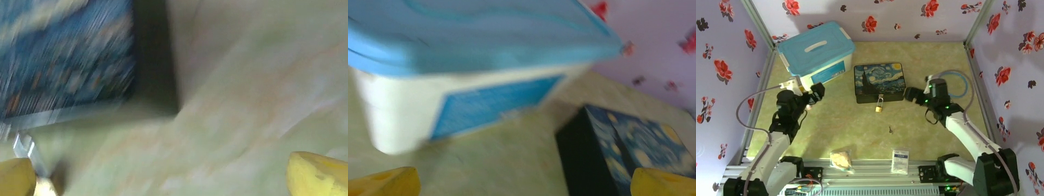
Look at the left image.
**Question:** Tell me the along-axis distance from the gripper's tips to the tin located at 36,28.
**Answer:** I'd say 4.8 inches.

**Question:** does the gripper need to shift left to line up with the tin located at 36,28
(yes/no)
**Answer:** Yes

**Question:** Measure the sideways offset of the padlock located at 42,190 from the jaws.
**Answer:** 4.0 inches to the left to line up with the padlock located at 42,190.

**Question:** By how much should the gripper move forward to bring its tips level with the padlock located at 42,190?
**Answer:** 3.8 inches.

